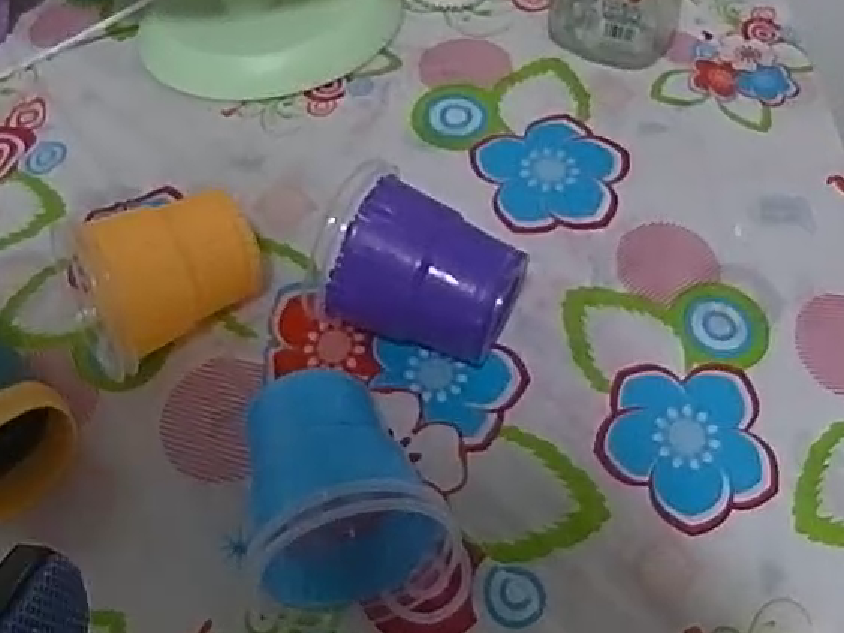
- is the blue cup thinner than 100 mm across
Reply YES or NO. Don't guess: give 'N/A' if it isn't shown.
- YES
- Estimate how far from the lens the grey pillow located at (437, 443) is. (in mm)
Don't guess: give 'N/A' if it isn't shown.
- N/A
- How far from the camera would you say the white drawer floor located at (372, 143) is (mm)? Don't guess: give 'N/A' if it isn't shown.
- N/A
